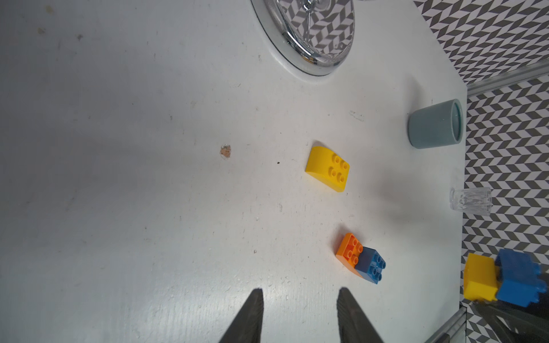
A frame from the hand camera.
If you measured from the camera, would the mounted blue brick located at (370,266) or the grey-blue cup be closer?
In the comparison between the mounted blue brick located at (370,266) and the grey-blue cup, the closer to the camera is the mounted blue brick.

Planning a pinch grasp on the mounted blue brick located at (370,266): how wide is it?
From the image, the width of the mounted blue brick located at (370,266) is estimated at 3.5 cm.

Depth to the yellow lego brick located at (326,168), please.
The z-distance from the camera to the yellow lego brick located at (326,168) is 23.0 cm.

